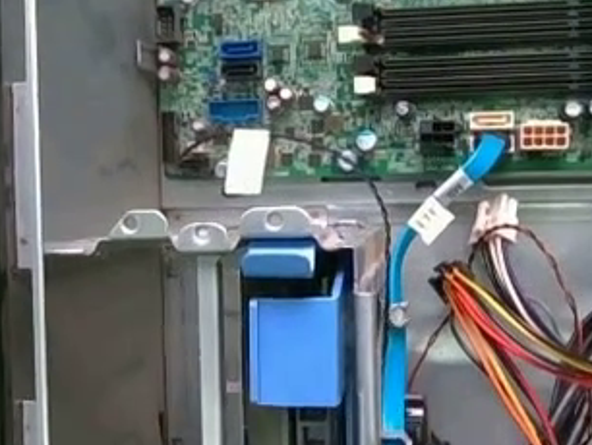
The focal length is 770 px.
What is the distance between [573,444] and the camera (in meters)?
0.264

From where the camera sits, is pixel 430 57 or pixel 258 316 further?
pixel 430 57

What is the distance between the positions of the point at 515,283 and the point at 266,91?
12.8 centimetres

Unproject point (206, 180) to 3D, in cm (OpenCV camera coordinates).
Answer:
(-3.9, -1.8, 33.7)

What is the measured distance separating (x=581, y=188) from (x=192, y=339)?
0.183 metres

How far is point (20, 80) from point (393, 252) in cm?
14.0

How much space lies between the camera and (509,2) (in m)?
0.303

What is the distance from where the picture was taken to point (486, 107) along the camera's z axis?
31.0 centimetres

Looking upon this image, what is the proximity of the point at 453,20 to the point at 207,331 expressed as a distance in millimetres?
181

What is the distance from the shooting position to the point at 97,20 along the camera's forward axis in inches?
10.94

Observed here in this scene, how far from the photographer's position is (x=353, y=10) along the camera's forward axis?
29.8 cm

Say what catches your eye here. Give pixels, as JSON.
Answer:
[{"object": "blue ribbon cable", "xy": [395, 360]}]

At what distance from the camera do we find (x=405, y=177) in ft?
1.066

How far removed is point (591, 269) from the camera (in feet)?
1.043

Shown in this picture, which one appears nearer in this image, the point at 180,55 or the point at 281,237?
the point at 281,237

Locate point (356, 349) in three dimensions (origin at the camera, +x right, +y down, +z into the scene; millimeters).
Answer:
(15, 32, 194)

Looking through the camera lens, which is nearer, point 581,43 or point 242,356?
point 242,356

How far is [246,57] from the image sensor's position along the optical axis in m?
0.320
